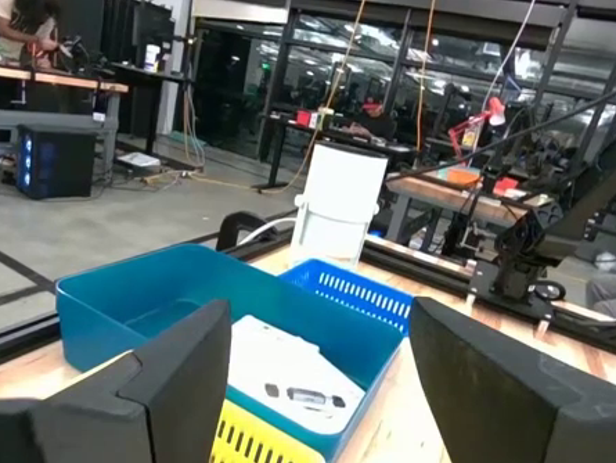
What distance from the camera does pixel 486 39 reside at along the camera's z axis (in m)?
3.893

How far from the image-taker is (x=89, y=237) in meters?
2.569

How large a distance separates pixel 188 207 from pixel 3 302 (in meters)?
1.852

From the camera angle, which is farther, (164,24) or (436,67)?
(436,67)

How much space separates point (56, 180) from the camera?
2975 millimetres

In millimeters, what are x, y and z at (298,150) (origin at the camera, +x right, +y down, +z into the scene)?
(-104, -792, 4430)

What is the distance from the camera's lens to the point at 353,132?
3605mm

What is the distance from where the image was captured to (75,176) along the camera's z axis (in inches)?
120.81

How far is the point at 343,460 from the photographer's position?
337 millimetres

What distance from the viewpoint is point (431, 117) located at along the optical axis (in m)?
3.901

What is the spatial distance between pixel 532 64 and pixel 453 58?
2.045 feet

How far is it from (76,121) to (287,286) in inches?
125.29

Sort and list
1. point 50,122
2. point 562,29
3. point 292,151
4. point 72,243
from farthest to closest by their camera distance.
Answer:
point 292,151 > point 562,29 > point 50,122 > point 72,243

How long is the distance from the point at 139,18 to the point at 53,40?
28.68 inches

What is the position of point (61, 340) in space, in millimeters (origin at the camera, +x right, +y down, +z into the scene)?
(-218, 96, 381)

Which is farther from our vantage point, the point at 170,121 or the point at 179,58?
the point at 170,121

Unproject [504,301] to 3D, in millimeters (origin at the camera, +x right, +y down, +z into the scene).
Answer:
(303, 109, 708)

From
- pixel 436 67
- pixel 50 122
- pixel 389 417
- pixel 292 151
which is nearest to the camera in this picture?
pixel 389 417

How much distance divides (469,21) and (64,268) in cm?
367.9

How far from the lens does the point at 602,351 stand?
662 mm

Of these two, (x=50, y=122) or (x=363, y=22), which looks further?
(x=363, y=22)

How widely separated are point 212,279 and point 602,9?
4238mm

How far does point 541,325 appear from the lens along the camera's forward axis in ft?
2.195
